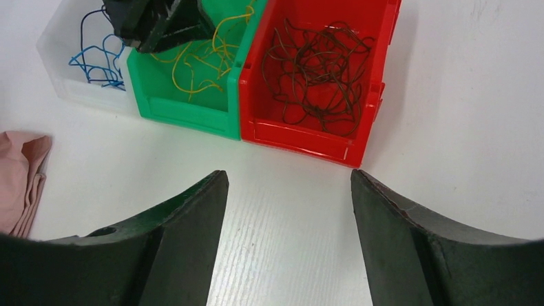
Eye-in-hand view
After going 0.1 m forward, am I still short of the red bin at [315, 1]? Yes.
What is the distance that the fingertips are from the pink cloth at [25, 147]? 0.370 m.
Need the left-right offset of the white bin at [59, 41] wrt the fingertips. 0.259 m to the left.
